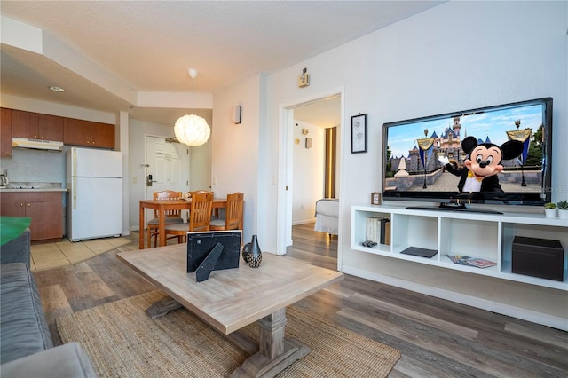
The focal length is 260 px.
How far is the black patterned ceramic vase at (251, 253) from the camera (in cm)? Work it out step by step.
Edges: (252, 235), (260, 266)
Real size ~ 19.6 cm
Apparent size = sqrt((260 - 252)**2 + (266 - 235)**2) = 32 px
Distance = focal length * real size / apparent size = 260 * 19.6 / 32 = 159.2 cm
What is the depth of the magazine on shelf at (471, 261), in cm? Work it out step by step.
Edges: (447, 256), (496, 265)
Real size ~ 36.6 cm
Apparent size = sqrt((496 - 447)**2 + (265 - 256)**2) = 50 px
Distance = focal length * real size / apparent size = 260 * 36.6 / 50 = 190.3 cm
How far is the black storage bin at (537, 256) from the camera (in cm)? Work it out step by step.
Edges: (511, 258), (564, 258)
Real size ~ 32.9 cm
Apparent size = 564 - 511 = 53 px
Distance = focal length * real size / apparent size = 260 * 32.9 / 53 = 161.4 cm
